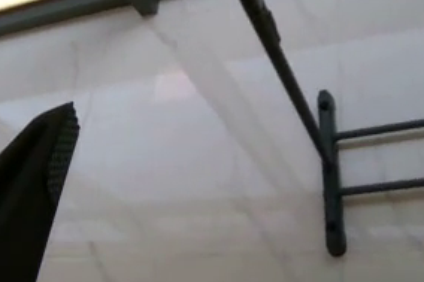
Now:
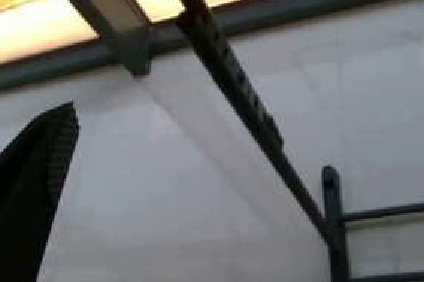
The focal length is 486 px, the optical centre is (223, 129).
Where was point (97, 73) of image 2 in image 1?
[109, 10]
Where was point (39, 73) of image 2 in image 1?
[53, 11]
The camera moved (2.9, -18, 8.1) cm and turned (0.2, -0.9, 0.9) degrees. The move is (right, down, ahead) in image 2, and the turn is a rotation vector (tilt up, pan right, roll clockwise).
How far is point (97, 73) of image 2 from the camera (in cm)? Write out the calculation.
Same point in image 1: (109, 10)
Lens distortion: small
With the camera's turn undone = (109, 10) rotated by (-0.2, 0.9, -0.9) degrees = (115, 14)
Shift in y = 14 − 73 = -59 px
Pixels from centre = 14 − 129 = -115 px
Depth = (focal length × move down − pixels from centre × move ahead) ÷ shift = (486 × (-18) − (-115) × 8.1) ÷ (-59) = (-8748 − (-931.5)) ÷ (-59) = -7816.5 ÷ (-59) = 132.5 cm
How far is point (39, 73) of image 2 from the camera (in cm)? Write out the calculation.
Same point in image 1: (53, 11)
Lens distortion: small
With the camera's turn undone = (53, 11) rotated by (-0.2, 0.9, -0.9) degrees = (60, 16)
Shift in y = 16 − 73 = -57 px
Pixels from centre = 16 − 129 = -113 px
Depth = (focal length × move down − pixels from centre × move ahead) ÷ shift = (486 × (-18) − (-113) × 8.1) ÷ (-57) = (-8748 − (-915.3)) ÷ (-57) = -7832.7 ÷ (-57) = 137.4 cm
